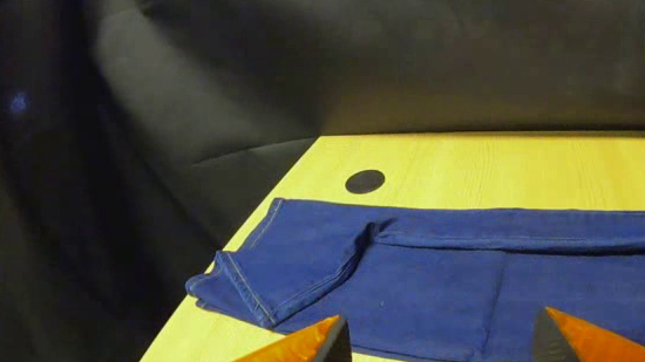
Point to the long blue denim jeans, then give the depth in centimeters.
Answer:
(576, 289), 25 centimetres
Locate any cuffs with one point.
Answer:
(248, 282)
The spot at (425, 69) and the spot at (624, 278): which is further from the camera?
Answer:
The spot at (425, 69)
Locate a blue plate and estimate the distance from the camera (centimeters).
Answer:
Blue plate not visible
